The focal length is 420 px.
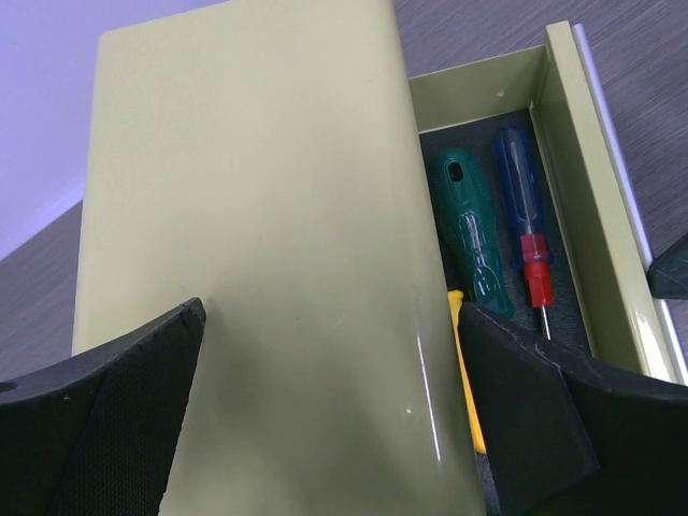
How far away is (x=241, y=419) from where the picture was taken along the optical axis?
5.53 inches

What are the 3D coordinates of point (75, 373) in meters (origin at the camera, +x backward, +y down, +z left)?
(-0.086, 0.023, 0.055)

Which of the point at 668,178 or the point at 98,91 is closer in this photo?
the point at 98,91

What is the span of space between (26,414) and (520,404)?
9.9cm

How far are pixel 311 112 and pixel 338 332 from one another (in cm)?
8.7

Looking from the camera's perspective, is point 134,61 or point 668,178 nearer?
point 134,61

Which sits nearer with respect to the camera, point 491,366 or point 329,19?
point 491,366

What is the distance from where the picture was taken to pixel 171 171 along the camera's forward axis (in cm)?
17.1

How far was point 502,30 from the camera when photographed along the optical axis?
0.359 metres

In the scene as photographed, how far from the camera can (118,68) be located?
0.630 ft

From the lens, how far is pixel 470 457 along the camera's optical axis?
130 mm

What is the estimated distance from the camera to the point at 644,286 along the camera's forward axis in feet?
0.558

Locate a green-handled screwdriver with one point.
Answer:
[468,231]

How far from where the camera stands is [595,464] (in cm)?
7.2

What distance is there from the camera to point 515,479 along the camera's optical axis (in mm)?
104

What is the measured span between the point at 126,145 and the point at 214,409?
117 millimetres

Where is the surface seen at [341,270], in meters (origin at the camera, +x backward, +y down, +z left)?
(-0.146, 0.003, 0.001)

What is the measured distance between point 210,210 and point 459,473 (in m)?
0.126
